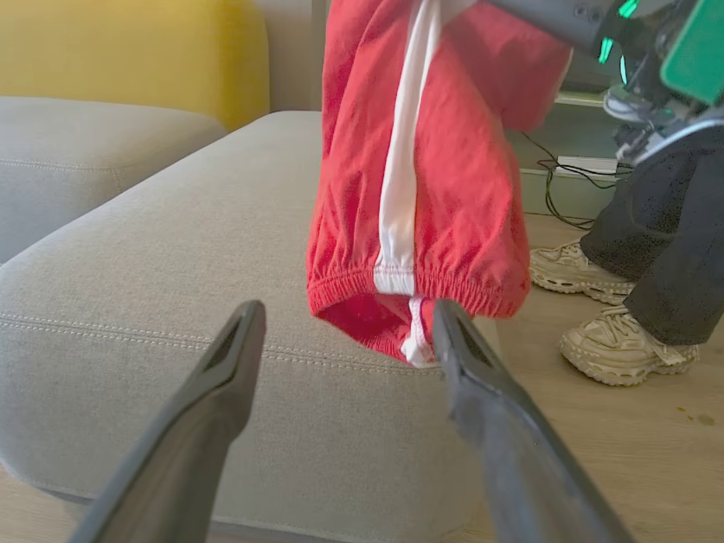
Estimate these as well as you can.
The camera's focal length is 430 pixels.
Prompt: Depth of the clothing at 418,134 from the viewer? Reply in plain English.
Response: The clothing at 418,134 lies at roughly 19.8 centimetres from the camera.

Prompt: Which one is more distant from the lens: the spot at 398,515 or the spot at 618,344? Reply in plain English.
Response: When the spot at 398,515 and the spot at 618,344 are compared by camera distance, the farther is the spot at 618,344.

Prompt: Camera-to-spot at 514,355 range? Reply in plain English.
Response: The spot at 514,355 lies at roughly 89.4 centimetres from the camera.

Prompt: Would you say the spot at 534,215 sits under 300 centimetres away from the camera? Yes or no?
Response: yes

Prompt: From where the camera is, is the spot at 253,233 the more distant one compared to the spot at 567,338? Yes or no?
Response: no

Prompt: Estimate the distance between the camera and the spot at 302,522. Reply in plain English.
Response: Relative to the camera, the spot at 302,522 sits at a depth of 44.1 centimetres.

